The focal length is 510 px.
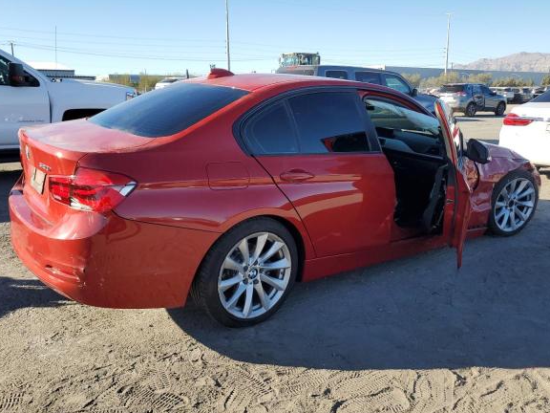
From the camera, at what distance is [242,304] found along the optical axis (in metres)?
3.40

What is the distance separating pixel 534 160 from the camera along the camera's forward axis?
7.68 meters

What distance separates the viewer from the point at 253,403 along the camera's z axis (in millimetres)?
2659

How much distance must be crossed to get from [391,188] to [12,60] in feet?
19.6

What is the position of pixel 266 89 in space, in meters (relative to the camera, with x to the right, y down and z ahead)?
(-0.06, -0.80, 3.52)

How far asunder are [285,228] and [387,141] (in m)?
1.87

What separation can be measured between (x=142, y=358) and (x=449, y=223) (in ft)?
8.53

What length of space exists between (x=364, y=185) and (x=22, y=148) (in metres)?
2.47

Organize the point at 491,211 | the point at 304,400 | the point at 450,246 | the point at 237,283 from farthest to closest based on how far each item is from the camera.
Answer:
the point at 491,211
the point at 450,246
the point at 237,283
the point at 304,400

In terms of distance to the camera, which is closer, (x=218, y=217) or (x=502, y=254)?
(x=218, y=217)

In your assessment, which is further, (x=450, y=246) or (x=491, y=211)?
(x=491, y=211)

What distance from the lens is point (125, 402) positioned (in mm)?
2627

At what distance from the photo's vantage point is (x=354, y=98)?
3.94m

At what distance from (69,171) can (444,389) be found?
2.38 m

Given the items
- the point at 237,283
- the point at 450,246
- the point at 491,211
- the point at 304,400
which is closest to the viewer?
the point at 304,400

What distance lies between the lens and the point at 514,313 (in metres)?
3.70

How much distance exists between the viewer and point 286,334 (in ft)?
10.9

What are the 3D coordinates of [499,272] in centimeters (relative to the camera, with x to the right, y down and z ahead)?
(193, 57, 440)

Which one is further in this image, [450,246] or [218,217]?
[450,246]

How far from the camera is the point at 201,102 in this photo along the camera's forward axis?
3487mm

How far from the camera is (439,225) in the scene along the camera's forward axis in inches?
172

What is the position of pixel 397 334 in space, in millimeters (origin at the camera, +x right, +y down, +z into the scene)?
(806, 837, 3375)

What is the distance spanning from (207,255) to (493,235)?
137 inches
